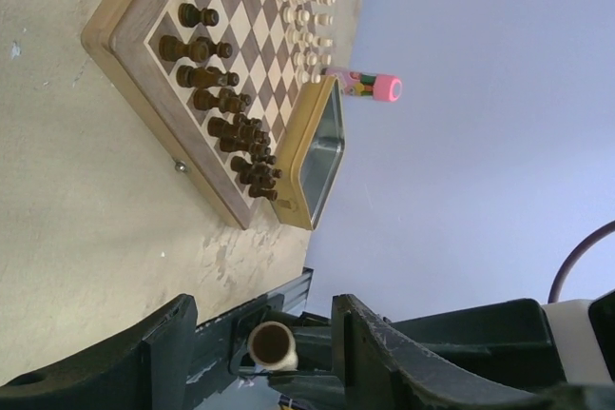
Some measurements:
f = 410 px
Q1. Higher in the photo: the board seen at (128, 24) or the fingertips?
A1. The board seen at (128, 24) is higher in the photo.

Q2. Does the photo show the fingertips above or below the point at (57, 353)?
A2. The fingertips appear above the point at (57, 353) in the photo.

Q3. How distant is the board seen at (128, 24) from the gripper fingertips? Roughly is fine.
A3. The fingertips are 21 centimetres from the board seen at (128, 24).

